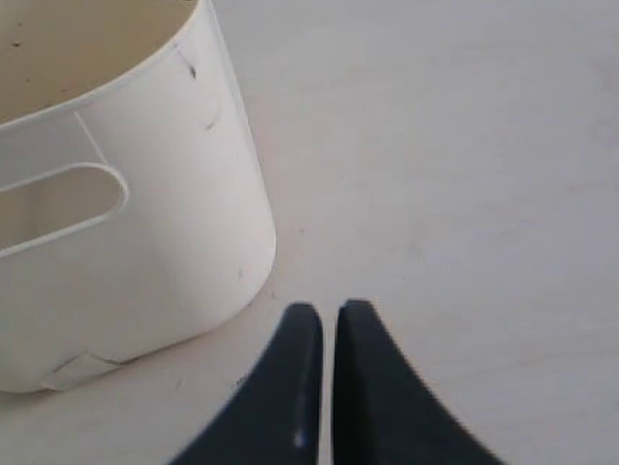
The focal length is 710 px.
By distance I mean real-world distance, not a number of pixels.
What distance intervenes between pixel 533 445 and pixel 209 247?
0.458ft

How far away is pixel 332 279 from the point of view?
32.8cm

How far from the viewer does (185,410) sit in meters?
0.30

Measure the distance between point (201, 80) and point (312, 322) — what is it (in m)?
0.15

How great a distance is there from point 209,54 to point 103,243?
79mm

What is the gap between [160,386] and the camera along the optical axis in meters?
0.31

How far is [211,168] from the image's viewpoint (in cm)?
26.6

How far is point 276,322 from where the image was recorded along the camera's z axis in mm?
319

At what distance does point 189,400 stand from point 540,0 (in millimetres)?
322

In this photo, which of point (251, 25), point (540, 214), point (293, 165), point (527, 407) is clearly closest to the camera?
point (527, 407)

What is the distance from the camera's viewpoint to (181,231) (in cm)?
27.2

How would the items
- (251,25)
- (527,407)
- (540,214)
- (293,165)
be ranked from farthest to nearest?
(251,25)
(293,165)
(540,214)
(527,407)

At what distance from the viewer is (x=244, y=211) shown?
0.30 m

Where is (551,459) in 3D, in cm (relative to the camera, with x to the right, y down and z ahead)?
(8.3, 7.7, 25.0)

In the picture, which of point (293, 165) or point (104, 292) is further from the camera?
point (293, 165)

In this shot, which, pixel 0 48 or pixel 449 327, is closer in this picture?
pixel 449 327

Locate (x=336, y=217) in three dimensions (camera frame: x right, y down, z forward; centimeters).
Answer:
(1.4, -0.8, 35.4)

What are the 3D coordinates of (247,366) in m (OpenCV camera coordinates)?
(-0.026, 0.056, 0.308)

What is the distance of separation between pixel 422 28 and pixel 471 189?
157mm

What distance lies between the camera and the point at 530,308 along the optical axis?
0.29 metres

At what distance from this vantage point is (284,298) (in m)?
0.33

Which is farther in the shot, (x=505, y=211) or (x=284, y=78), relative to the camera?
(x=284, y=78)

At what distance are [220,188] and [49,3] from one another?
23.3 cm
